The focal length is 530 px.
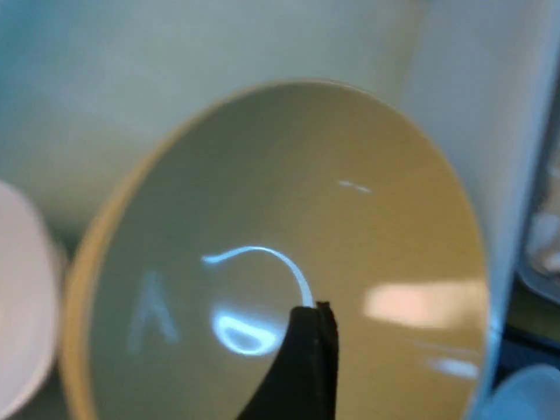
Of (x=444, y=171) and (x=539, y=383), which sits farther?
(x=539, y=383)

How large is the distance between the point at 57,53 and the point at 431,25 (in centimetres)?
31.4

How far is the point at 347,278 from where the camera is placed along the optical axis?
324 mm

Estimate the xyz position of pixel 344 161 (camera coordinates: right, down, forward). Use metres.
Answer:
(0.037, -0.028, 0.303)

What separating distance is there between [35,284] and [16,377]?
0.146 feet

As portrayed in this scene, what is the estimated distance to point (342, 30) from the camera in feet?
1.52

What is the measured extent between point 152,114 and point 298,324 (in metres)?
0.31

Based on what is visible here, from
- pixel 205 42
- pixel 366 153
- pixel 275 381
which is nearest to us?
pixel 275 381

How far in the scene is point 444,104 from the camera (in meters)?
0.42

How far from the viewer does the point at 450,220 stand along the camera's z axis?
305 mm

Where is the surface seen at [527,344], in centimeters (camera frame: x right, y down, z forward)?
(22.7, 12.3, 48.5)

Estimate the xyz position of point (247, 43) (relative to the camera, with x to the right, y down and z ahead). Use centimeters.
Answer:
(-2.7, -13.4, 42.7)

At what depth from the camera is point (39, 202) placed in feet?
1.13

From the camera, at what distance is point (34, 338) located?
254mm

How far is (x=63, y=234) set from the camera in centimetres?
34.5

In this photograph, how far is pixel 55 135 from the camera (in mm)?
356

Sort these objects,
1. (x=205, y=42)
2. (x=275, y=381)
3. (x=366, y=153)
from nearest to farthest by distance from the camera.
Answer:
1. (x=275, y=381)
2. (x=366, y=153)
3. (x=205, y=42)

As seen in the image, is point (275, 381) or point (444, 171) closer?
point (275, 381)

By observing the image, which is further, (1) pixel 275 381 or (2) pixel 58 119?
(2) pixel 58 119

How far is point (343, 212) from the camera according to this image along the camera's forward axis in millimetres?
318

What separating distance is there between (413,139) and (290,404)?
23.5cm

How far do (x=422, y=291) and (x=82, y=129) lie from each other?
0.814 feet

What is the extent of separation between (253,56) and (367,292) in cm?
21.8
